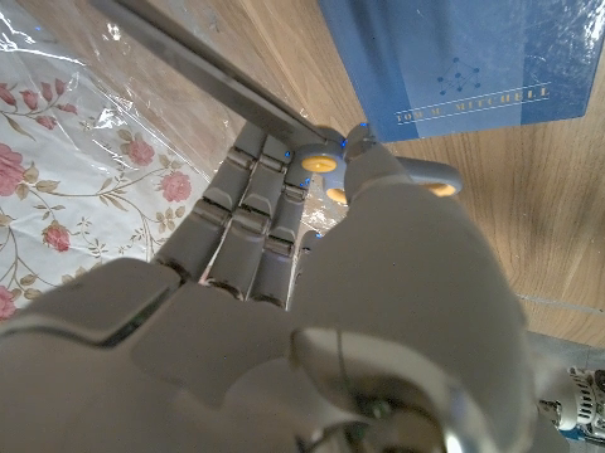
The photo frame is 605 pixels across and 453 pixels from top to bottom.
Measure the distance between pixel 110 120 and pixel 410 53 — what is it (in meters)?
0.499

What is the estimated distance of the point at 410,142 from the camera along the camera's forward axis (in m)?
0.331

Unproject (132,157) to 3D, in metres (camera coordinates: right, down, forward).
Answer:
(-0.319, -0.119, 0.519)

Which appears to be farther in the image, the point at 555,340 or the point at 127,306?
the point at 555,340

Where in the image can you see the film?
[24,140]

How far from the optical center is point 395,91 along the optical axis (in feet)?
0.839

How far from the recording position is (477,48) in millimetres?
207

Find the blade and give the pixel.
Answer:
(201, 68)

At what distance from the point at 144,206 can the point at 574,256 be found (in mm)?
698

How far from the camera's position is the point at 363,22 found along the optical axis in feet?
0.713

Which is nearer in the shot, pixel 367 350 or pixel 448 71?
pixel 367 350

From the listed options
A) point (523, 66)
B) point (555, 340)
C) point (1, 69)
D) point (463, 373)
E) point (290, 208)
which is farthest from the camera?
point (555, 340)

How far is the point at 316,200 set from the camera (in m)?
0.529

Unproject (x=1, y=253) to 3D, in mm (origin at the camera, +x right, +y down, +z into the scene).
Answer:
(-441, 37, 393)

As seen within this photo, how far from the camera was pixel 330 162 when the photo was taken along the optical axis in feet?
0.437

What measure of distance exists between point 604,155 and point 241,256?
33.9 cm

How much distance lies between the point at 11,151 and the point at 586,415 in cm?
74.8

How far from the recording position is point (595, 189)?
295 millimetres

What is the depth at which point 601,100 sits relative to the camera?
22.7cm
